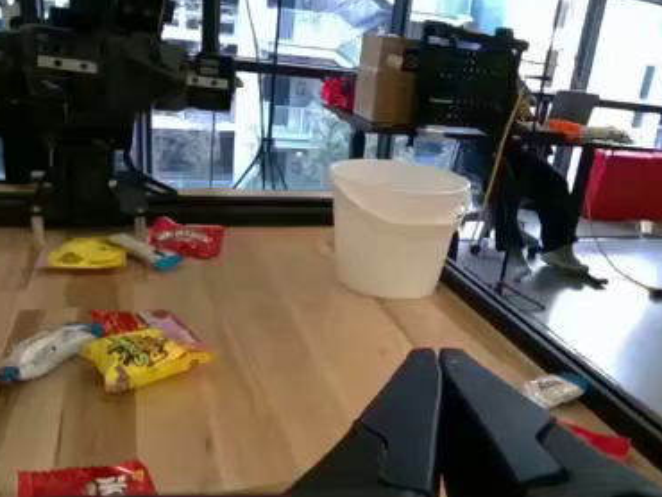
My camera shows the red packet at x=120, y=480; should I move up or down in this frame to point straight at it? down
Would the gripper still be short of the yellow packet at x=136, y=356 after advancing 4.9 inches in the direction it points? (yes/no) Yes
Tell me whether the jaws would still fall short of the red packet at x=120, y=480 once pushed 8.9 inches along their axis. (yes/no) No
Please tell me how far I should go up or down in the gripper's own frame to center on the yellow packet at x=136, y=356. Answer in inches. down: 5.3
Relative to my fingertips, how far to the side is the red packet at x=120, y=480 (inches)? left: 5.9
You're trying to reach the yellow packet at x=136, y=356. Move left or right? left
